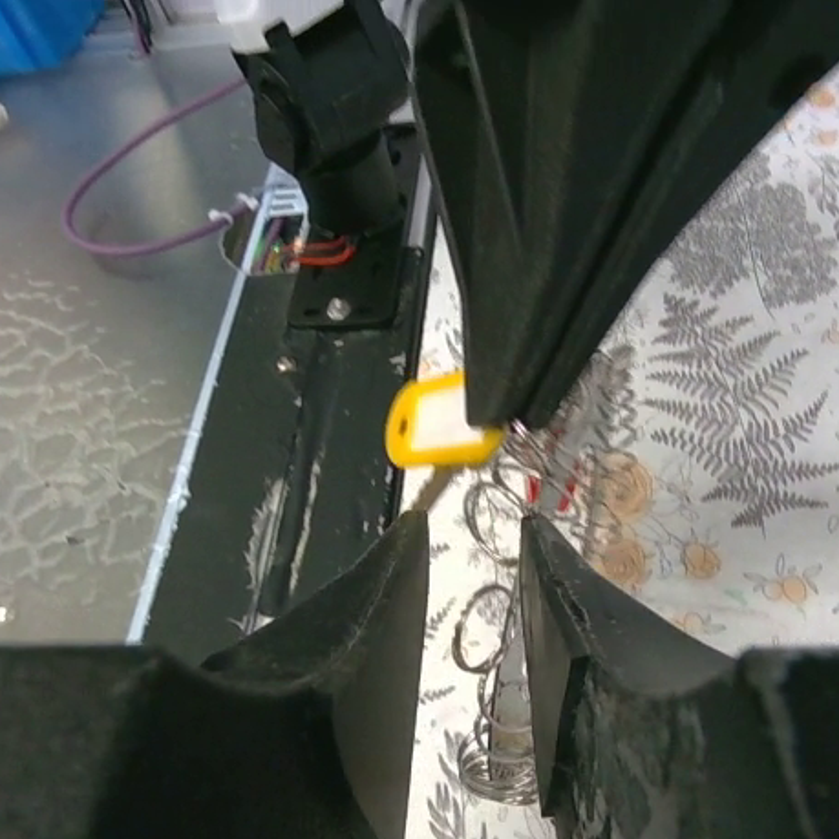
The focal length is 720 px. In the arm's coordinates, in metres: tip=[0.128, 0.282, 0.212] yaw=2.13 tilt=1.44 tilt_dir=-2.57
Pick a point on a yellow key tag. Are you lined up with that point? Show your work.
Yellow key tag: at (426, 432)
Where the gripper would land if lowered vertically: (537, 726)
Error right in the image ≈ -0.012 m
Error up in the image ≈ 0.029 m
Image right, in the arm's axes = (cos(yaw), sin(yaw)) = (cos(2.13), sin(2.13)) = (-0.531, 0.848)
Image up, in the arm's axes = (-sin(yaw), cos(yaw)) = (-0.848, -0.531)
Move = error right * image right + error up * image up = -0.012 * (-0.531, 0.848) + 0.029 * (-0.848, -0.531) = (-0.018, -0.026) m
New position = tip + move = (0.128, 0.282) + (-0.018, -0.026) = (0.110, 0.256) m
Distance to move = sqrt((-0.018)^2 + (-0.026)^2) = 0.032 m
Lined up (within 0.02 m)? 0.032 >= 0.02, so no
